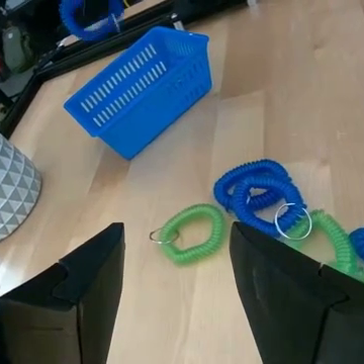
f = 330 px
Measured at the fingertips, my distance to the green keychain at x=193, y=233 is 0.159 metres.
